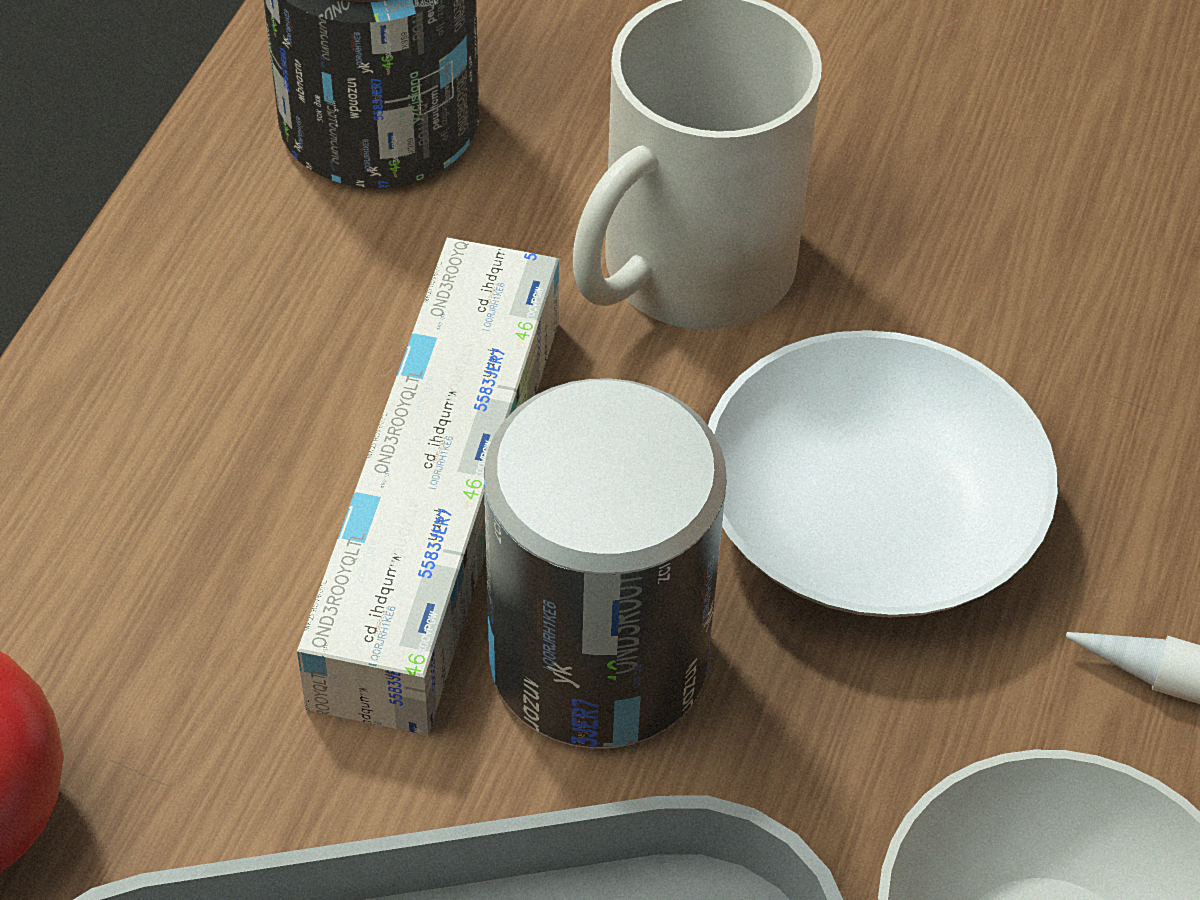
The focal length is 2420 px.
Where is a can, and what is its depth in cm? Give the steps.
Location: (602, 560)
Endpoints: (486, 564), (717, 564)
Span in the image = 717 − 486 = 231 px
True span ≈ 7.2 cm
Depth = focal length × true span ÷ span in the image = 2420 × 7.2 ÷ 231 = 75.4 cm
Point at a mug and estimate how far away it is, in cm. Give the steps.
Location: (697, 188)
Endpoints: (609, 149), (808, 174)
Span in the image = √((808 − 609)² + (174 − 149)²) = 201 px
True span ≈ 7.3 cm
Depth = focal length × true span ÷ span in the image = 2420 × 7.3 ÷ 201 = 87.9 cm
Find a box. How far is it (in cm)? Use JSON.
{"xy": [428, 491], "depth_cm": 81.6}
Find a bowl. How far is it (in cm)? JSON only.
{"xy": [882, 473], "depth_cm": 86.7}
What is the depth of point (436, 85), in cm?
91.4
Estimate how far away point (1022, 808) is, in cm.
76.6
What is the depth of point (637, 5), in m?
1.020
